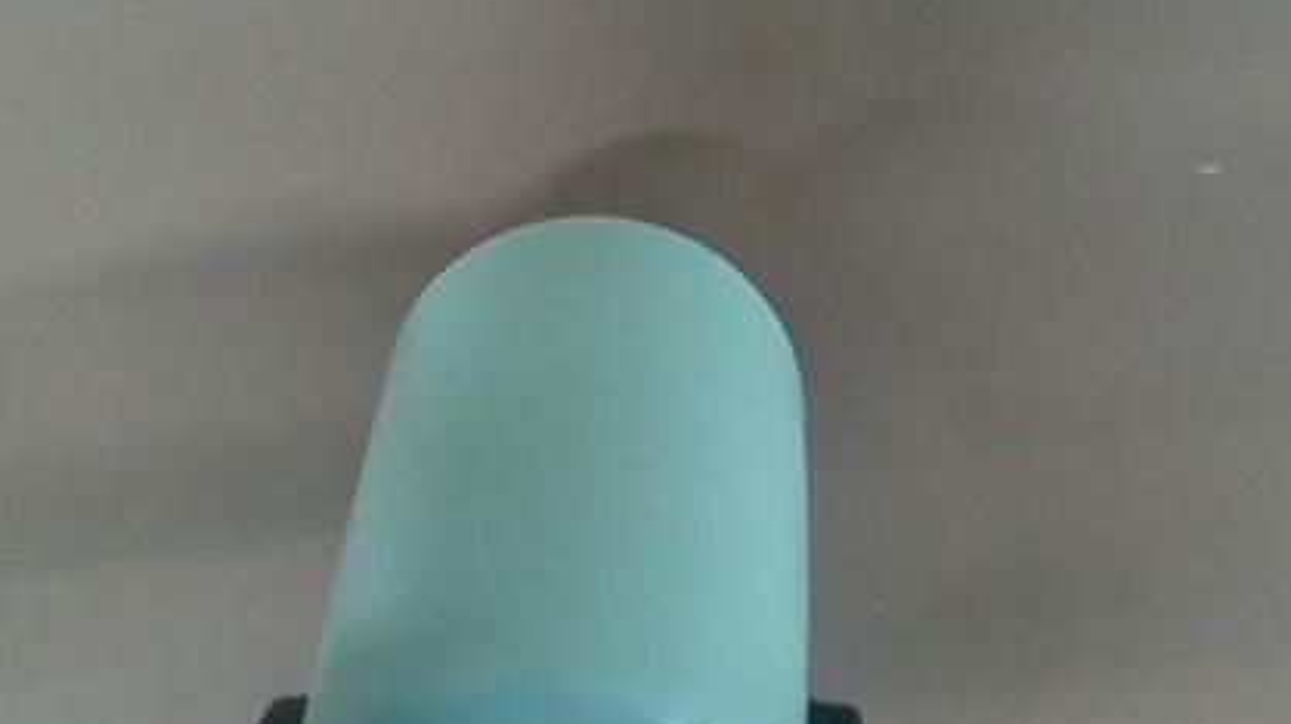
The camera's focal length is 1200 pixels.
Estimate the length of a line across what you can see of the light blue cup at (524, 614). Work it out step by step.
Actual size ≈ 5.7 cm
Edge pixels: (329, 608), (805, 625)
Apparent size = √((805 − 329)² + (625 − 608)²) = 476 px
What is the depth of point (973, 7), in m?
0.22
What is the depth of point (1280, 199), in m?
0.23
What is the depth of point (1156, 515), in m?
0.27
